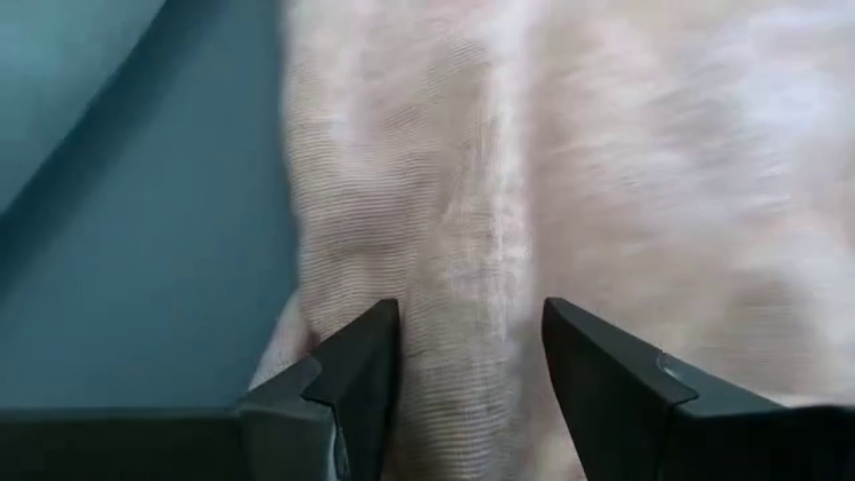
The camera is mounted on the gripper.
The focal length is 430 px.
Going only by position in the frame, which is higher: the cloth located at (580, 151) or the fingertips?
the cloth located at (580, 151)
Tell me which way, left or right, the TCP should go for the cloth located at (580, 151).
right
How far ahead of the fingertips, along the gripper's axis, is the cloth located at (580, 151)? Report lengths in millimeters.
38 mm
